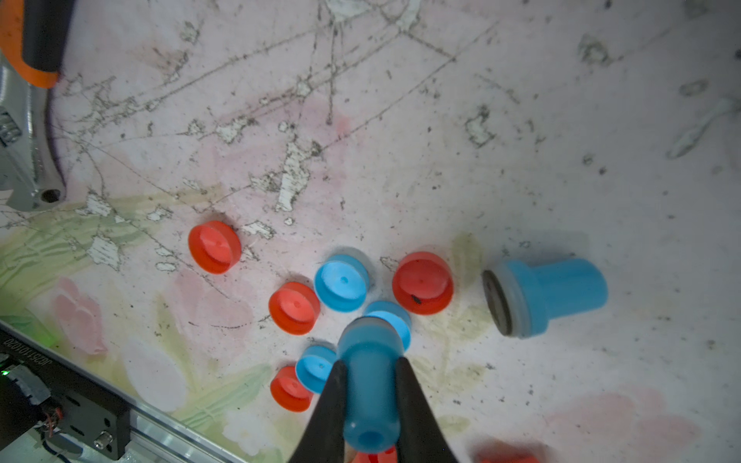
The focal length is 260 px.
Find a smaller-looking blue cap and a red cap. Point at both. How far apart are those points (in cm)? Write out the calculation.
Smaller-looking blue cap: pixel (315, 364), depth ≈ 15.1 cm
Red cap: pixel (214, 245), depth ≈ 14.1 cm
Offset in the image plane ≈ 8.4 cm
Depth offset = 15.1 − 14.1 = 1.0 cm
Straight-line distance = √(offset in the image plane² + depth offset²) = √(8.4² + 1.0²) = 8.5 cm
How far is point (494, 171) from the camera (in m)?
0.099
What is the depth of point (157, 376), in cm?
19.7
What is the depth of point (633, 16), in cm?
7.7
